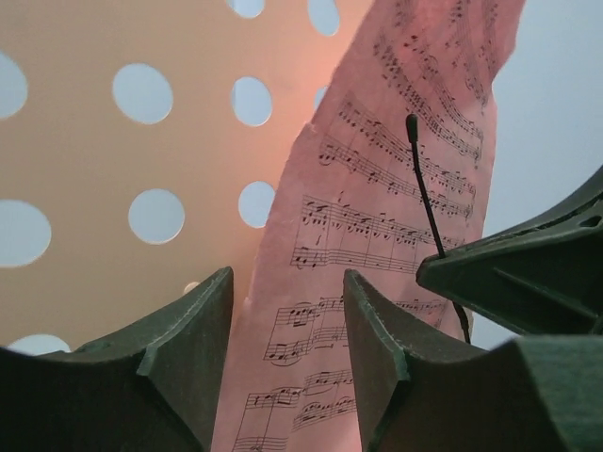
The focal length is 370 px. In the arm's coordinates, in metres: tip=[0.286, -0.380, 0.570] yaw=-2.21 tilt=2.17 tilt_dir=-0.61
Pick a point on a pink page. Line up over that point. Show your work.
Pink page: pixel (344, 176)
Going straight down, the gripper lands at: (287, 277)
Error right in the picture ≈ 0.022 m
Error up in the picture ≈ 0.023 m
Picture right, in the arm's axes = (cos(yaw), sin(yaw)) = (cos(-2.21), sin(-2.21)) = (-0.597, -0.803)
Picture up, in the arm's axes = (-sin(yaw), cos(yaw)) = (0.803, -0.597)
Move = error right · picture right + error up · picture up = 0.022 · (-0.597, -0.803) + 0.023 · (0.803, -0.597) = (0.005, -0.031) m
Goal = tip + move = (0.286, -0.380) + (0.005, -0.031) = (0.291, -0.411) m
Length of the move = √(0.005² + (-0.031)²) = 0.031 m
Lined up to begin with (within 0.02 m)? 0.031 ≥ 0.02, so no
